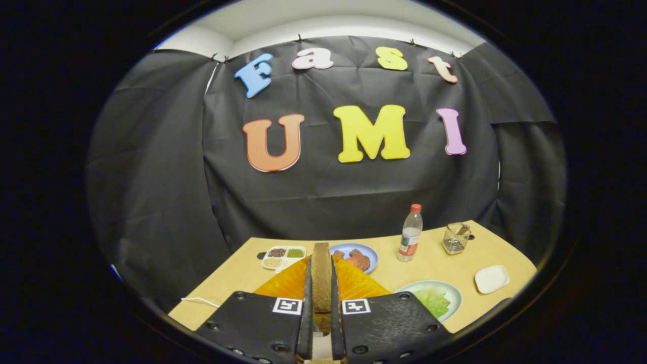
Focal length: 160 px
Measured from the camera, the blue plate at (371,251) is 53.1 centimetres away.
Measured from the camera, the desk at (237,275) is 39.2 centimetres away.
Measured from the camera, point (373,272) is 43.2 centimetres away.
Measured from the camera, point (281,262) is 49.6 centimetres away.
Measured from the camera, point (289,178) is 75.8 centimetres away.
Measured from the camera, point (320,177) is 75.5 centimetres away.
